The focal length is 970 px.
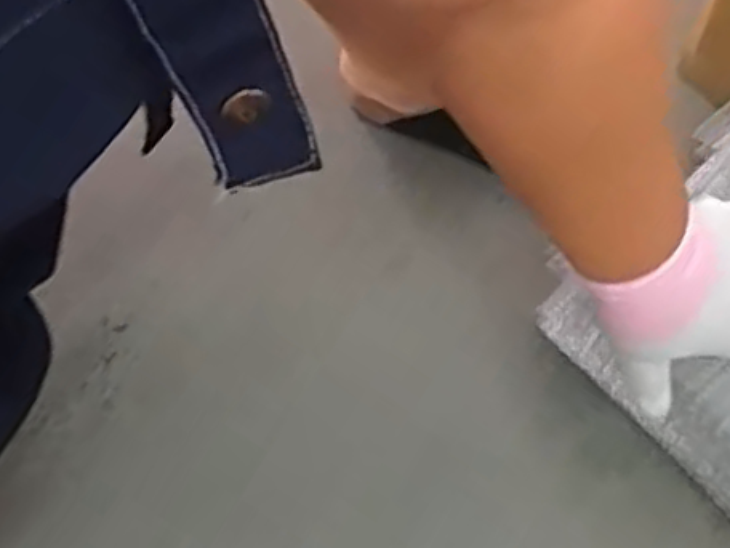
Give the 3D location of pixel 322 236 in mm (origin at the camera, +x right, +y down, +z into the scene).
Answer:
(-33, -31, 769)

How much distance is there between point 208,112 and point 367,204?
508 millimetres

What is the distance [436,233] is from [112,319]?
256 mm

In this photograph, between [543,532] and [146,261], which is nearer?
[543,532]

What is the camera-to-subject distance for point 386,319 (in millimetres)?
750

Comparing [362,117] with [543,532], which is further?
[362,117]

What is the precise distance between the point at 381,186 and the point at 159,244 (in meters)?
0.181

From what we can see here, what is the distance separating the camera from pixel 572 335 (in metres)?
0.649

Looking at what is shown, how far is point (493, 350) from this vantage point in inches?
28.64

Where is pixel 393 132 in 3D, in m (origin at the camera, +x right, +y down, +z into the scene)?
(0.023, -0.116, 0.780)

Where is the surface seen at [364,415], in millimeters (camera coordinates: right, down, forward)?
(0, 106, 736)

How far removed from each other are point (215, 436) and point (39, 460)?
0.416 feet

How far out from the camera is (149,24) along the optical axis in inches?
8.40

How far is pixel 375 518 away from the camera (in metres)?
0.711

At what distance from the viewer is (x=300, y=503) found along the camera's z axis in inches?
28.34

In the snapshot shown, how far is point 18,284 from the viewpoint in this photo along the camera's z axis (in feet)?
1.793

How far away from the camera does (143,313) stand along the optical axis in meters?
0.749

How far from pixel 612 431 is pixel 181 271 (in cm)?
34.5

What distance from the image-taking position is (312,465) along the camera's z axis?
0.728 m

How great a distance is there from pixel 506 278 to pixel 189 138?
0.276 metres
